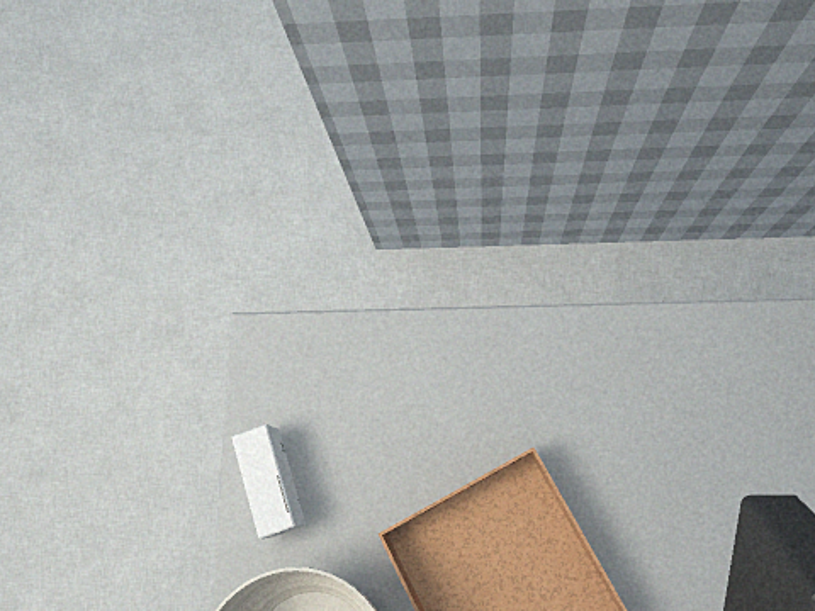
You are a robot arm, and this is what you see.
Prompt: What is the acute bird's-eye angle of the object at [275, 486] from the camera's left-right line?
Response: Around 71°

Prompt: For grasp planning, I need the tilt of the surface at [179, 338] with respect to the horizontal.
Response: Around 0°

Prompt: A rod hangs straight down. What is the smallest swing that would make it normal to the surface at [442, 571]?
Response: Around 0°

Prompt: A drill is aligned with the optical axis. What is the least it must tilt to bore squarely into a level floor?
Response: Around 17°

